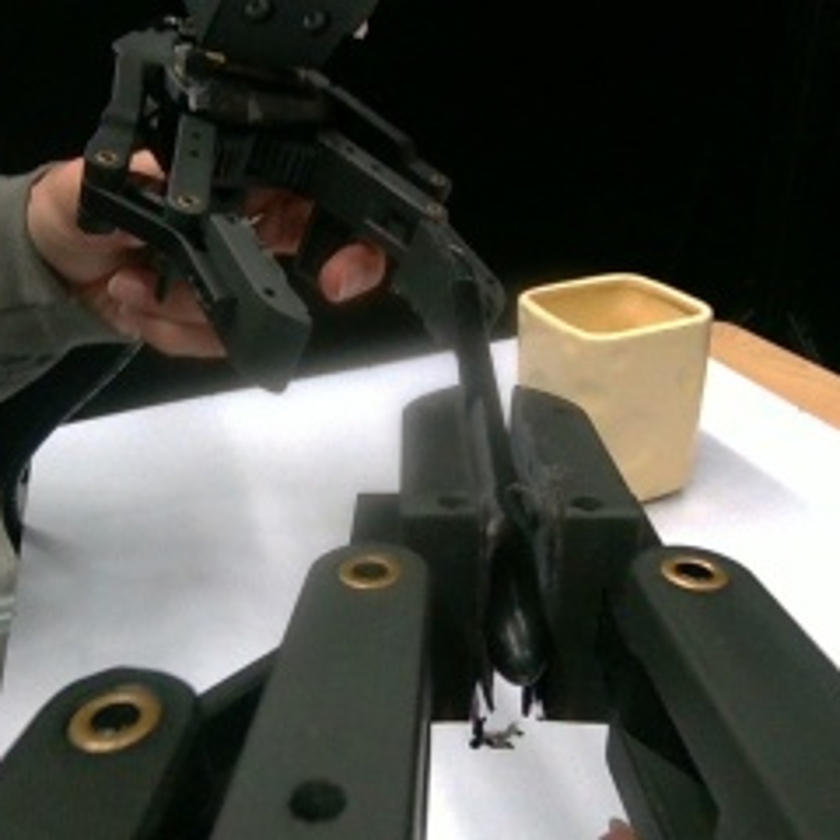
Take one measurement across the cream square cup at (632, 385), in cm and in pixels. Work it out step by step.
Physical size ≈ 9.7 cm
Endpoints: (518, 373), (702, 393)
Apparent size = √((702 − 518)² + (393 − 373)²) = 185 px
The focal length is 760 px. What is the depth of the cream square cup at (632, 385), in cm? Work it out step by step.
Distance from the camera = focal length × physical size ÷ apparent size = 760 × 9.7 ÷ 185 = 39.8 cm
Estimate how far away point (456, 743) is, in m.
0.299
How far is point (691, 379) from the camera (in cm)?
39.1
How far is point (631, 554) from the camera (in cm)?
7.8
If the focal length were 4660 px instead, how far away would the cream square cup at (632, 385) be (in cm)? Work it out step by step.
Distance from the camera = focal length × physical size ÷ apparent size = 4660 × 9.7 ÷ 185 = 244.3 cm
